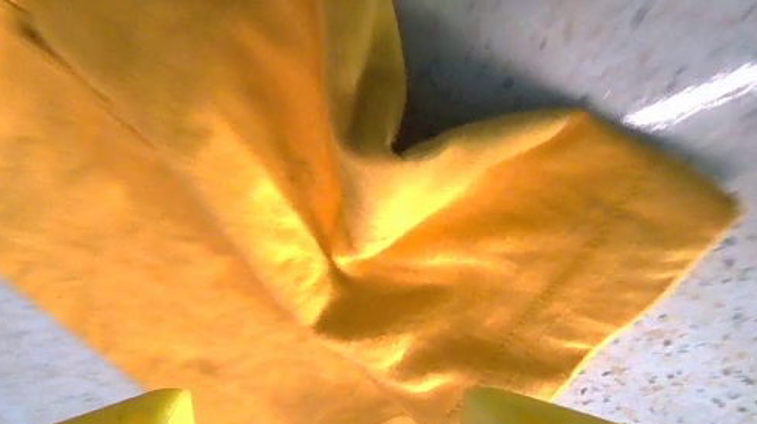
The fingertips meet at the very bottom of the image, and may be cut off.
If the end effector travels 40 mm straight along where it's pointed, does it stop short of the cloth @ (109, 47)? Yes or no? yes
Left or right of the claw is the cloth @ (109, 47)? left
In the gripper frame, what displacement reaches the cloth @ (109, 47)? left 58 mm / up 35 mm / forward 97 mm
